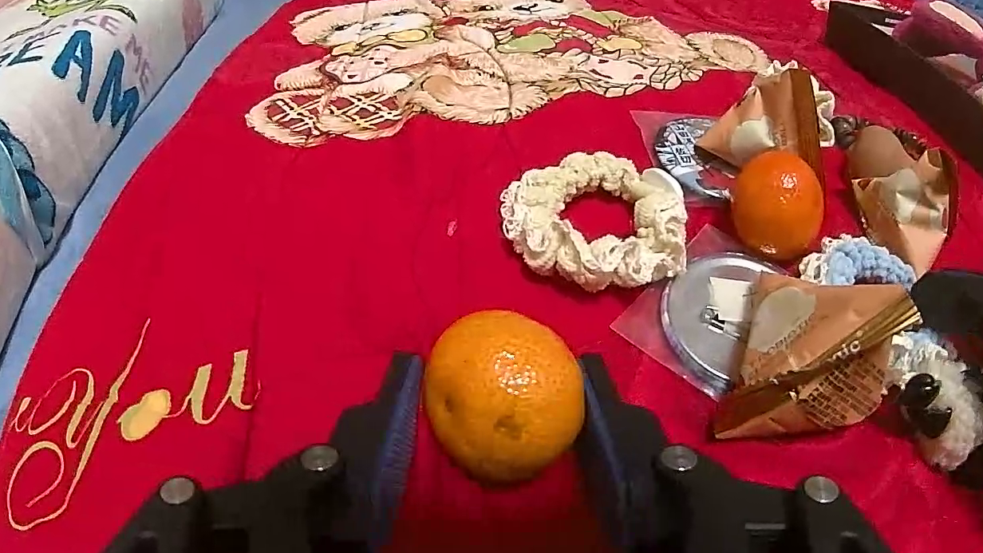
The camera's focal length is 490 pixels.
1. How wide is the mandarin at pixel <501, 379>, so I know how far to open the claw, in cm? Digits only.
3.5
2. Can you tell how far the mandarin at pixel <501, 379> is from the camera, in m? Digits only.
0.095
